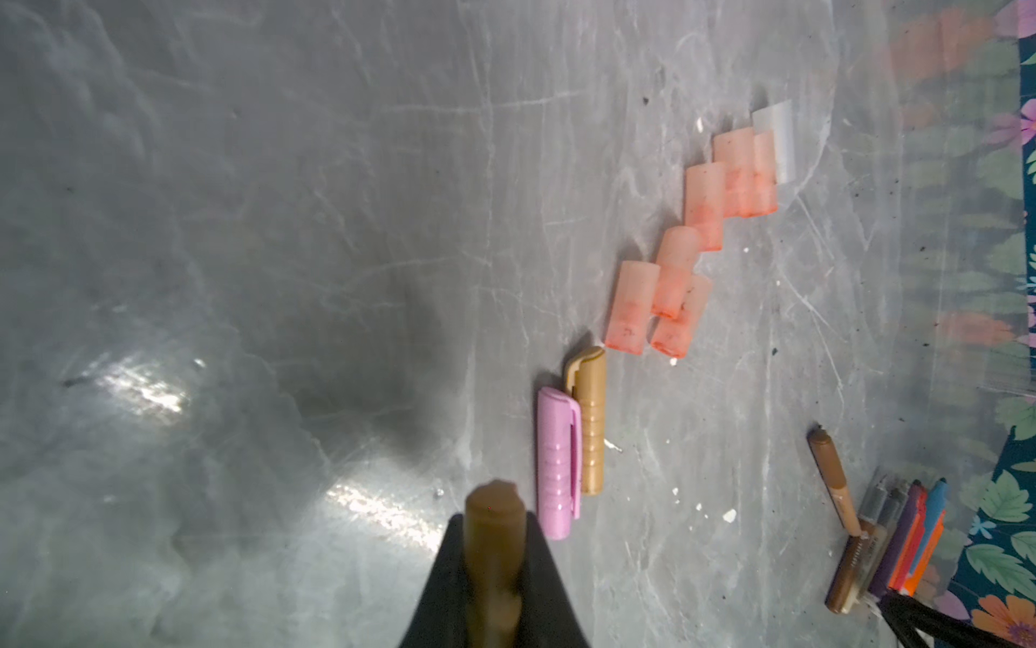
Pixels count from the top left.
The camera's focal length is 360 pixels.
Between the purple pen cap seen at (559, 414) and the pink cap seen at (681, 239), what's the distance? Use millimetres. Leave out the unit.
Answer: 88
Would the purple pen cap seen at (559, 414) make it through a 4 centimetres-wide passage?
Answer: yep
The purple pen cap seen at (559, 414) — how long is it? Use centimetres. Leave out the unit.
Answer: 6
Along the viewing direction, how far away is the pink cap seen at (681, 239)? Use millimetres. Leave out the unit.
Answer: 155
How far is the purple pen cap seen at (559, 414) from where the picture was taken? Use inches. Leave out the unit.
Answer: 6
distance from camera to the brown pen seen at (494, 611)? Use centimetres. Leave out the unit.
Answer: 7
